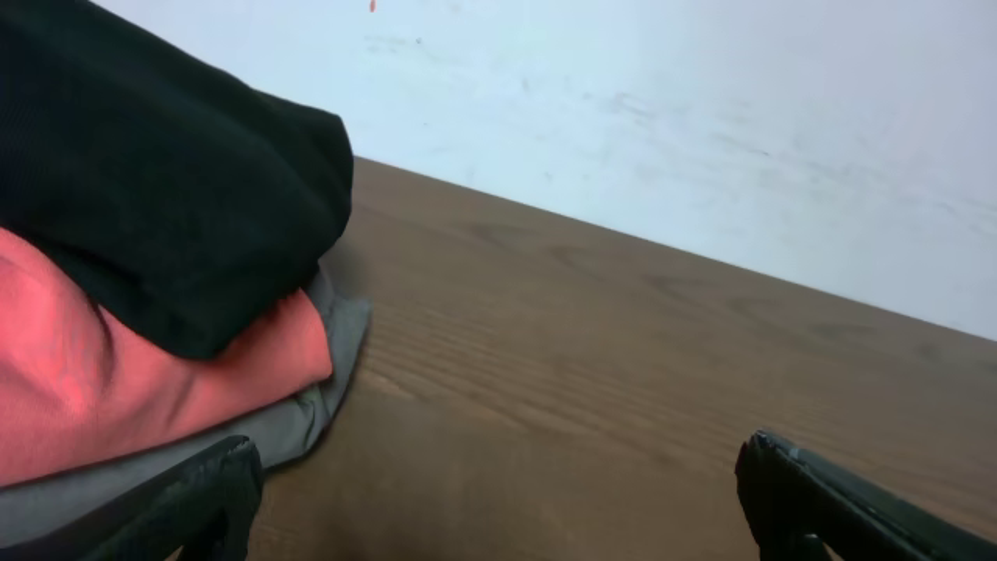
1. Does aligning the hand with the dark fabric at (178,176) involve moving right? Write 1 for yes and 0 for no.
0
2. right shift needed to reach the cloth at (105,398)? Write 1 for yes and 0 for no.
0
3. Looking at this photo, what's the depth of the cloth at (105,398)? Tell me briefly.
About 0.163 meters from the camera.
4. In gripper-forward terms, how far away is the dark fabric at (178,176) from the tips? Tell me briefly.
About 0.091 meters, forward only.
